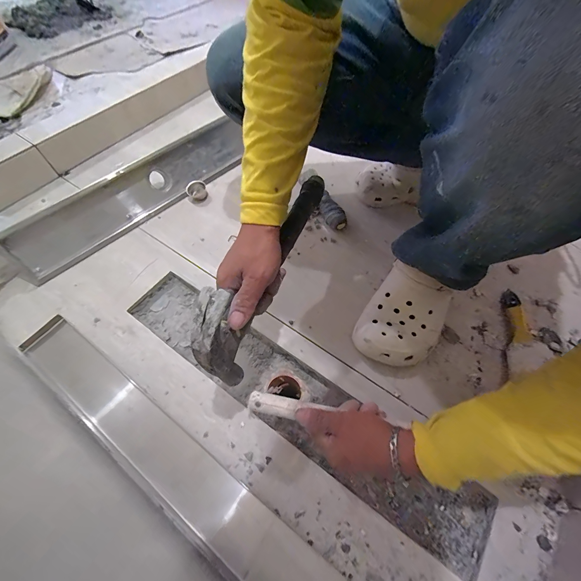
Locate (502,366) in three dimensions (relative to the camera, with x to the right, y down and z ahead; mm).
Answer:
(327, 117, 441)

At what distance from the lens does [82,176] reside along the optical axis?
69.6 cm

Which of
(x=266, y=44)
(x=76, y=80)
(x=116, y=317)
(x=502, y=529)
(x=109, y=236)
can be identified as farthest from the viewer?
(x=76, y=80)

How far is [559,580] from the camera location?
12.37 inches

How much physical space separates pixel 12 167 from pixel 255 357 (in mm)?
656

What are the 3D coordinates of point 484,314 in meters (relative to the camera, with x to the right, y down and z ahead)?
(0.337, 0.041, 0.497)

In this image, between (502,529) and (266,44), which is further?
(502,529)

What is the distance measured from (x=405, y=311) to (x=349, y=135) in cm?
32.2

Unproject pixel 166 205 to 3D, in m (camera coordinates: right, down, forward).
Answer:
(-0.271, -0.186, 0.625)

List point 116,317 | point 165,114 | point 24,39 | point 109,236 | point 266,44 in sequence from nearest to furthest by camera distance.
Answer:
point 266,44, point 116,317, point 109,236, point 165,114, point 24,39

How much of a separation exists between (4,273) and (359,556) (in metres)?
0.708

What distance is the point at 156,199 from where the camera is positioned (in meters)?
0.618

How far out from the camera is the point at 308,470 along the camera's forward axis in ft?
1.249

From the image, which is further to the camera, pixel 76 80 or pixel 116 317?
pixel 76 80

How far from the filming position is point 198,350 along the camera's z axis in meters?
0.280

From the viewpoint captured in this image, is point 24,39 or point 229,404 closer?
point 229,404

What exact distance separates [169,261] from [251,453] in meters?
0.365

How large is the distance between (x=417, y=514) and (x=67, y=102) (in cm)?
129.6

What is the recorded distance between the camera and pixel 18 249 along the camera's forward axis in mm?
494

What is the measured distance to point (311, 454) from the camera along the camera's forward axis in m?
0.406

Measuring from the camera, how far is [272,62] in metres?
0.287

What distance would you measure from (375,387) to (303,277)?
22.1cm

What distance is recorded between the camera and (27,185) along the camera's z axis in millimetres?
636
